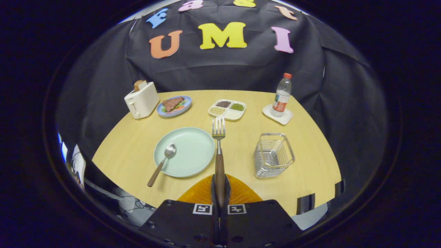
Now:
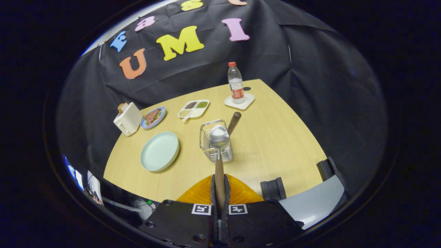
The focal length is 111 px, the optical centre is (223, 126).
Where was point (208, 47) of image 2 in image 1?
[251, 48]
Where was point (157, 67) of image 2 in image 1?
[189, 53]
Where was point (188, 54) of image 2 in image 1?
[227, 49]
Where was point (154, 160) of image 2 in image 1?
[175, 159]
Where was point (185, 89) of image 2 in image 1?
[213, 84]
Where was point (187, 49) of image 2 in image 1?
[228, 44]
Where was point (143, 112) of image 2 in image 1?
[161, 96]
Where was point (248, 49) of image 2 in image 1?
[287, 62]
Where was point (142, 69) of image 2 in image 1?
[172, 51]
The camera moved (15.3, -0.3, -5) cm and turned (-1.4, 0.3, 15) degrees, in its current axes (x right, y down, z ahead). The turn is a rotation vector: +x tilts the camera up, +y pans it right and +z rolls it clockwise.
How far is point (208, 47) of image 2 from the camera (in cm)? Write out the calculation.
Same point in image 1: (251, 48)
Lens distortion: too large to triangulate
Depth ≈ 68.7 cm
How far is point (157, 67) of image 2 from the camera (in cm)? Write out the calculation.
Same point in image 1: (189, 53)
Lens distortion: too large to triangulate
Depth ≈ 74.8 cm
